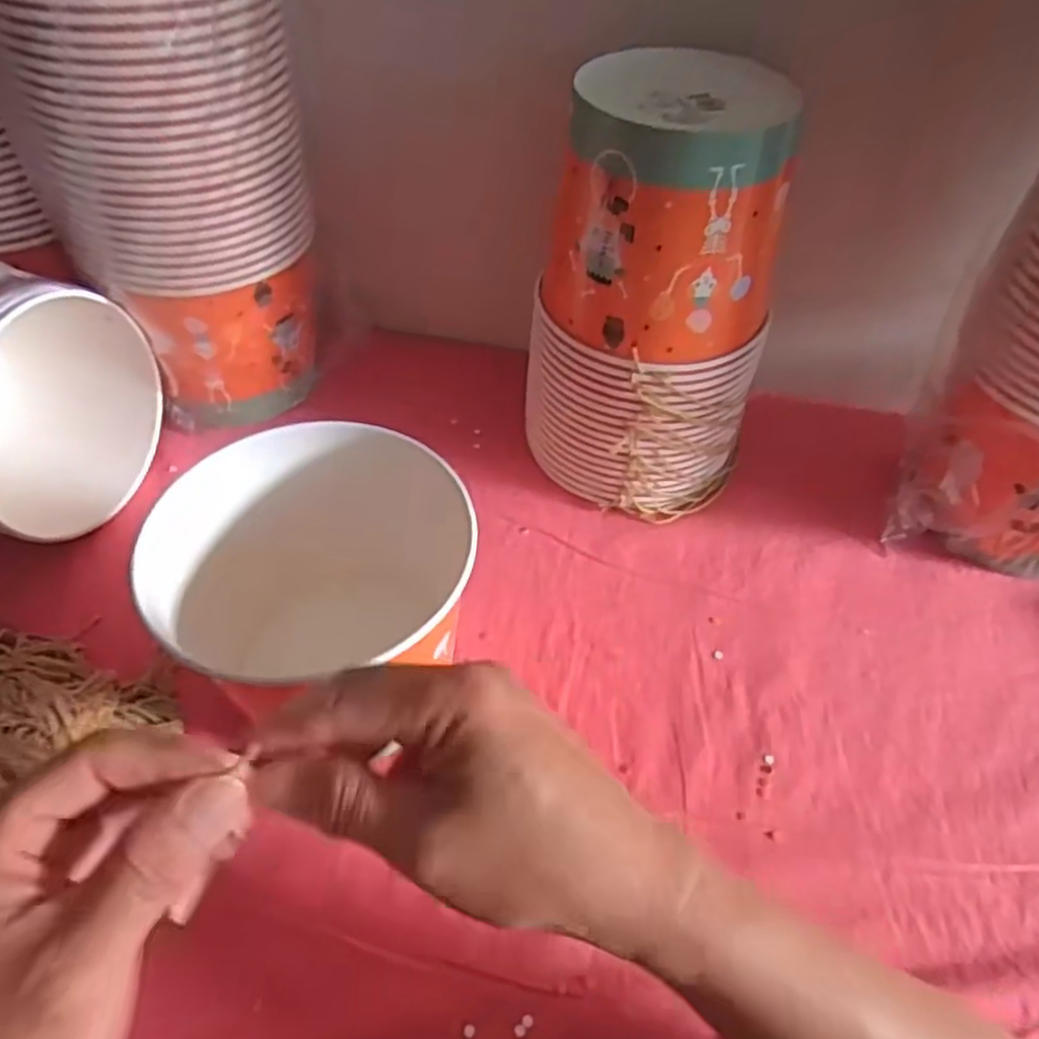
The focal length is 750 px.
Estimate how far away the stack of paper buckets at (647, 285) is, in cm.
50.0
